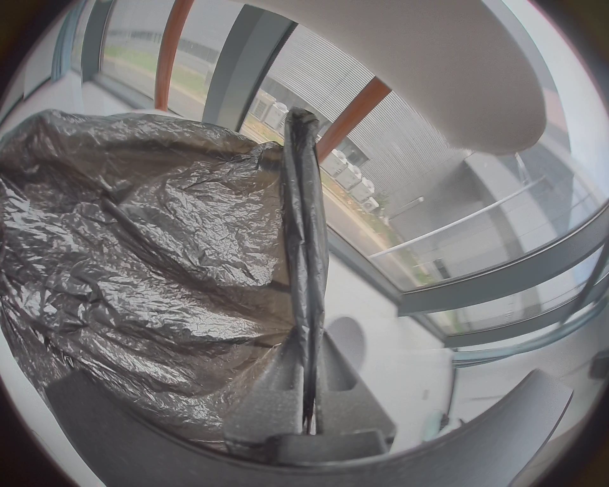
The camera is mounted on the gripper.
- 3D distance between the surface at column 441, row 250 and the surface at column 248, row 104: 103.2cm
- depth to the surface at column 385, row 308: 97.1cm
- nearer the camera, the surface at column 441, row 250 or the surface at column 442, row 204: the surface at column 442, row 204
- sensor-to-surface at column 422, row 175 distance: 48.5cm
